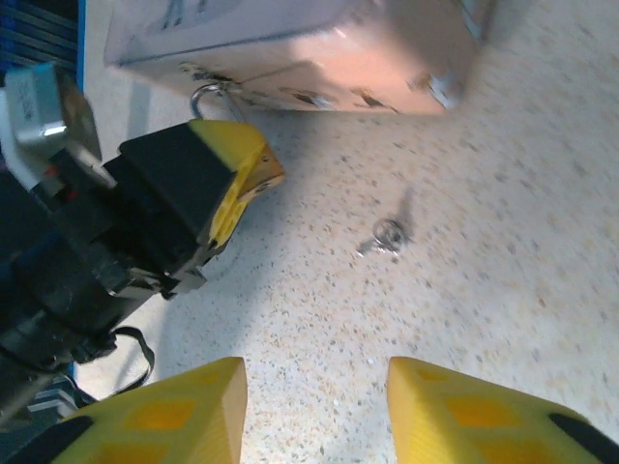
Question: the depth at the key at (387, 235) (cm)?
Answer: It's about 22.2 centimeters away.

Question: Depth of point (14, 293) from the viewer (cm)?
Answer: Somewhere near 16.6 centimeters.

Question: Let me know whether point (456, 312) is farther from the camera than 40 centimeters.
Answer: No

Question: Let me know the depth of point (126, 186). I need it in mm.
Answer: Looks like 177 millimeters.

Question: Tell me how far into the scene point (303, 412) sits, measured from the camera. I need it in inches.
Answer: Somewhere near 10.3 inches.

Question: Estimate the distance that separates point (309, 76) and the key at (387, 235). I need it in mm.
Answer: Straight line: 99 millimeters.

